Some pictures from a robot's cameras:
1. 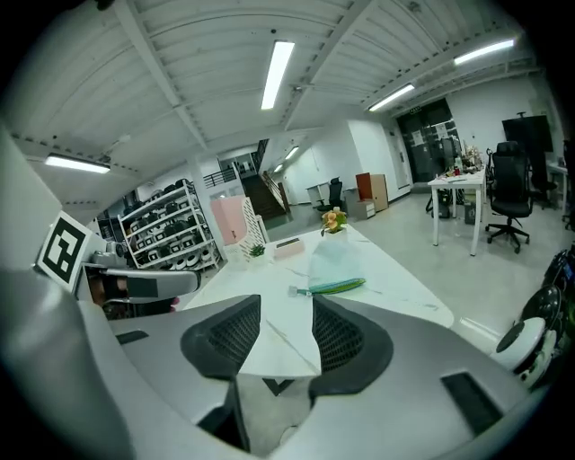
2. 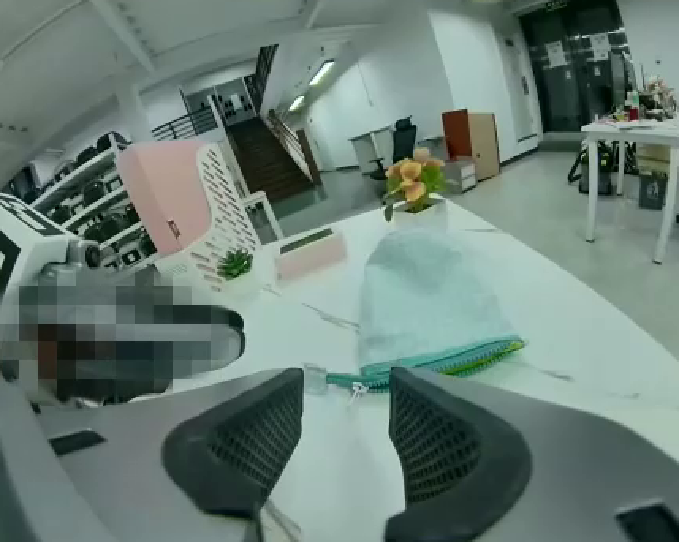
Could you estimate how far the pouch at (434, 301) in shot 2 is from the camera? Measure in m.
Roughly 0.23 metres from the viewpoint.
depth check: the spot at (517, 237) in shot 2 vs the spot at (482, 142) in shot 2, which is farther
The spot at (482, 142) in shot 2 is further.
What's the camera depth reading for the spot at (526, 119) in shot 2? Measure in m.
Close to 2.94 metres.
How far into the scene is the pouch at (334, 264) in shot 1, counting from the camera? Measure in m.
Close to 0.37 metres.
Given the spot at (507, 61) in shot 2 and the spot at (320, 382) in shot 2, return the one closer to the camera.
Going with the spot at (320, 382) in shot 2.
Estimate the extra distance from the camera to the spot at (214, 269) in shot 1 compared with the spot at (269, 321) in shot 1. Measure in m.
By about 2.37 metres.
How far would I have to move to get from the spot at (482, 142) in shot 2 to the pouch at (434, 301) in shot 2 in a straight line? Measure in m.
Roughly 3.39 metres in a straight line.
